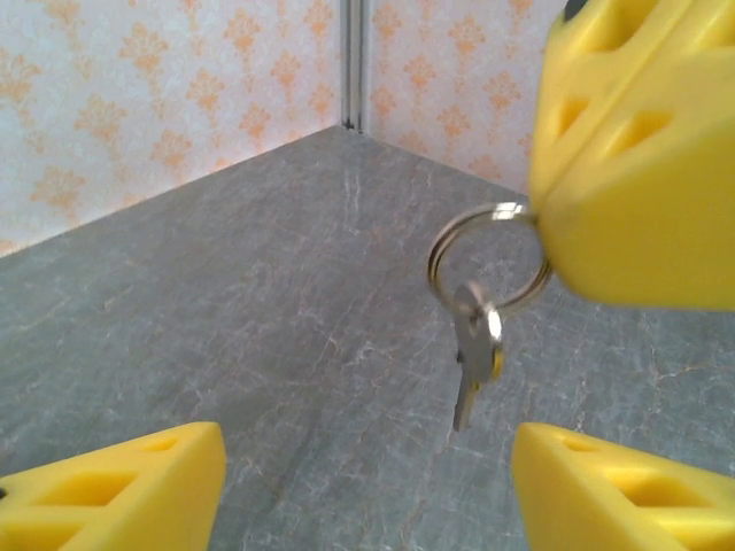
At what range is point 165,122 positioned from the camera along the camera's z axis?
0.583 metres

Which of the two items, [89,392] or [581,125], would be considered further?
[89,392]

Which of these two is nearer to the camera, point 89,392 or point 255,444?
point 255,444

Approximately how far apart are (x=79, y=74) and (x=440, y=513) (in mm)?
553

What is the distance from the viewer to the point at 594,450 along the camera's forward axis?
77mm

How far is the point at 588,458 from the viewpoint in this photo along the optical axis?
0.074 metres

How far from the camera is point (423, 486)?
0.297 metres

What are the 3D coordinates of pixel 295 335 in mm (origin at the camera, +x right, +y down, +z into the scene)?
(-58, 52, 398)

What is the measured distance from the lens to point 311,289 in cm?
44.6

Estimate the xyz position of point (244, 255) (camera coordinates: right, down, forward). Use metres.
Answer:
(-0.127, -0.023, 0.486)

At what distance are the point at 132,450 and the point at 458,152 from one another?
732 millimetres

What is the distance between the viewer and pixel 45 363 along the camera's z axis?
367mm

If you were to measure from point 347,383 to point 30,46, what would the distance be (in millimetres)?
456

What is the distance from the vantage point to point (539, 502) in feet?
0.266

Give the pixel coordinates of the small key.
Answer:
(473, 362)

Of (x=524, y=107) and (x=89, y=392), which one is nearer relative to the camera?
(x=89, y=392)

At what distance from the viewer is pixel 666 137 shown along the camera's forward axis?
0.043 meters

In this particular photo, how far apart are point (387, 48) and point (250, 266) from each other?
0.477 m
